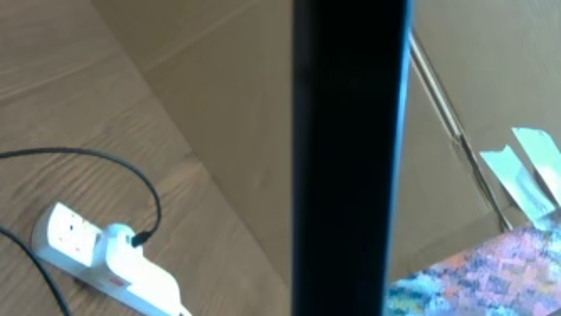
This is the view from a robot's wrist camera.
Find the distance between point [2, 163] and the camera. About 58.3 centimeters.
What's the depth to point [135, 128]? About 87.3 centimeters.
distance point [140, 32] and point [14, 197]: About 47.3 centimeters.
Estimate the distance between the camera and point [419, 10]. About 92.1 centimeters.
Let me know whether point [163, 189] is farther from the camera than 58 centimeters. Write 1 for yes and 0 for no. 1
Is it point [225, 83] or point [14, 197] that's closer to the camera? Point [14, 197].
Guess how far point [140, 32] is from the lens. About 96.9 centimeters.
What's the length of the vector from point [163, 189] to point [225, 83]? About 23.4 centimeters.
